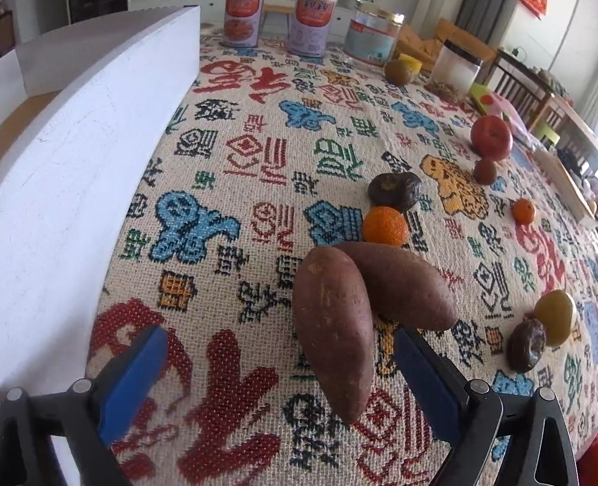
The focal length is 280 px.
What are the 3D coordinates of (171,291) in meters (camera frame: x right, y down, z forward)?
(-0.072, 0.028, 0.145)

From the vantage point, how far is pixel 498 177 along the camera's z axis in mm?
312

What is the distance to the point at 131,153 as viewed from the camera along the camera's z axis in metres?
0.158

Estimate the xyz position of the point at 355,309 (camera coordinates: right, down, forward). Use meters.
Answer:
(0.025, 0.029, 0.117)

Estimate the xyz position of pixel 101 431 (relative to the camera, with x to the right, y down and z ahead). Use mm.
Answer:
(-52, 51, 48)

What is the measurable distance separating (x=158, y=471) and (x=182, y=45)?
33.3cm

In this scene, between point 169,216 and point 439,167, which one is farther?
point 439,167

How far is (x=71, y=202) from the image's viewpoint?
0.314 ft

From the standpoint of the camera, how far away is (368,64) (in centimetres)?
39.9

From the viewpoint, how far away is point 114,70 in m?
0.105

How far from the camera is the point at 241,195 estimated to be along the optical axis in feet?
0.633

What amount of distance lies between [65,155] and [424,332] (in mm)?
220

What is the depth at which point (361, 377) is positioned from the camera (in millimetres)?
109

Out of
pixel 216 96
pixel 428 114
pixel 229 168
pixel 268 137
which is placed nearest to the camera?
pixel 229 168

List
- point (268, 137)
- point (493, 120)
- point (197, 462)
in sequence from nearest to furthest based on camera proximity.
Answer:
point (197, 462)
point (268, 137)
point (493, 120)

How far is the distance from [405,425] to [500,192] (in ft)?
1.013

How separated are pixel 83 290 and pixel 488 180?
1.283 feet

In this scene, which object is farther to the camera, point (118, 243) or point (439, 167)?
point (439, 167)

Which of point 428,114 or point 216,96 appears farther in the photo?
point 428,114

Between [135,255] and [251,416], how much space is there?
0.383 ft

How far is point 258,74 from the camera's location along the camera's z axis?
0.319 metres

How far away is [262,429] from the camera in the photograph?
114mm

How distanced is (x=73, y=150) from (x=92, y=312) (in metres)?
0.088
